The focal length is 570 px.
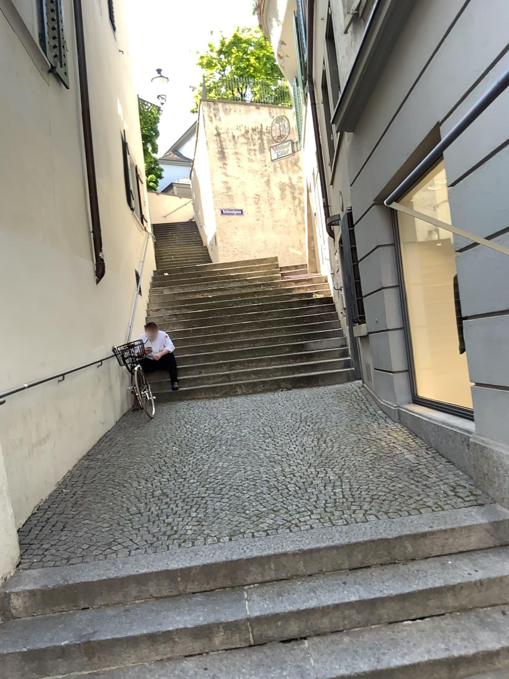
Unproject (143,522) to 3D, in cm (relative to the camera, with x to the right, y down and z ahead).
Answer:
(-69, 114, 349)

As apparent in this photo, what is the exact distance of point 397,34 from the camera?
4031mm

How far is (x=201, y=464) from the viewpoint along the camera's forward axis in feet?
15.3

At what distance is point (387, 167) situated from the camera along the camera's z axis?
457 cm

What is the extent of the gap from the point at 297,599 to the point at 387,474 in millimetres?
1474

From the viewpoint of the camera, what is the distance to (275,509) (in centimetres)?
347

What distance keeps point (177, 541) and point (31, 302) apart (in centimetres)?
226

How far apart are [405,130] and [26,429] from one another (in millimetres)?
3379

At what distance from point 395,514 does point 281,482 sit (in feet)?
3.32

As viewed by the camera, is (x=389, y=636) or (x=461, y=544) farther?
(x=461, y=544)

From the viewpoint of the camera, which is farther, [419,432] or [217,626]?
[419,432]

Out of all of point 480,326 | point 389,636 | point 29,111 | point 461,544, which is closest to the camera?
point 389,636

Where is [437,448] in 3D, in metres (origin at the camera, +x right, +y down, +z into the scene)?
(1.35, 0.82, 4.20)

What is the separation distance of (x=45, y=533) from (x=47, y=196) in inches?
115

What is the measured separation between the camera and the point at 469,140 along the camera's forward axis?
3.01 meters

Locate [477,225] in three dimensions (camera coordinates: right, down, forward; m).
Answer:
(1.21, -0.61, 3.08)

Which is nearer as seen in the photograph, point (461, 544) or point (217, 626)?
point (217, 626)

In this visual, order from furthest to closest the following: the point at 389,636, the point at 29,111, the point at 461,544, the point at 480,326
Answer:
the point at 29,111 > the point at 480,326 > the point at 461,544 > the point at 389,636

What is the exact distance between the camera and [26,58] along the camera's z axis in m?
4.58

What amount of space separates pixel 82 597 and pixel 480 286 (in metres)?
2.68

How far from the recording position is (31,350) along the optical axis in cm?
423

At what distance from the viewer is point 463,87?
2.99 m

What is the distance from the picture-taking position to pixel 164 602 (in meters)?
2.78
